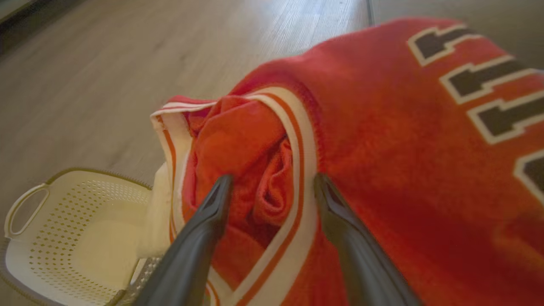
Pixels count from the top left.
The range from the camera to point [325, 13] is 905 mm.
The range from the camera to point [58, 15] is 1210 mm.
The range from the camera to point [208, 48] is 857 mm.
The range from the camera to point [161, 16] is 1040 mm.
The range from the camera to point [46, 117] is 769 mm.
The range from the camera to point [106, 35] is 1017 mm.
